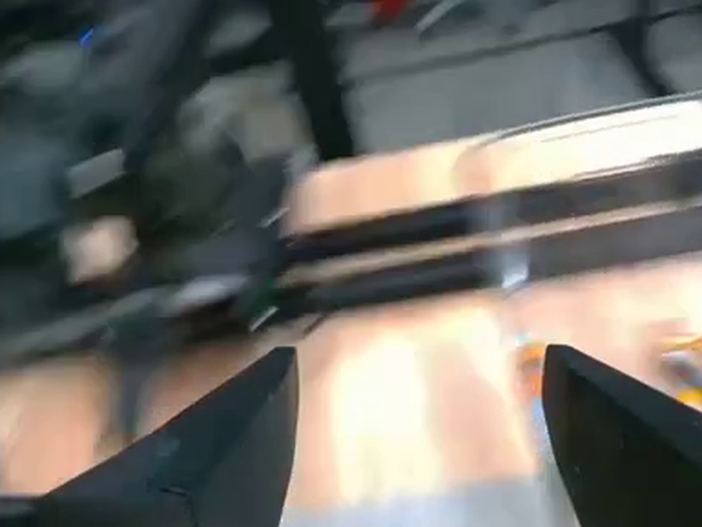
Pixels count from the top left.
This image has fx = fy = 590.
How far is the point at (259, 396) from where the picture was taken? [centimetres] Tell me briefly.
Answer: The z-distance from the camera to the point at (259, 396) is 8.1 cm.
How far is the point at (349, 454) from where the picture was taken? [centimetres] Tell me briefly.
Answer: The z-distance from the camera to the point at (349, 454) is 30.7 cm.
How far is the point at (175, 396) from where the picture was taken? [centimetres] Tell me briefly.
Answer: The z-distance from the camera to the point at (175, 396) is 36.6 cm.
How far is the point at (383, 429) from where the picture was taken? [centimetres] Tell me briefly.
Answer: The z-distance from the camera to the point at (383, 429) is 31.3 cm.
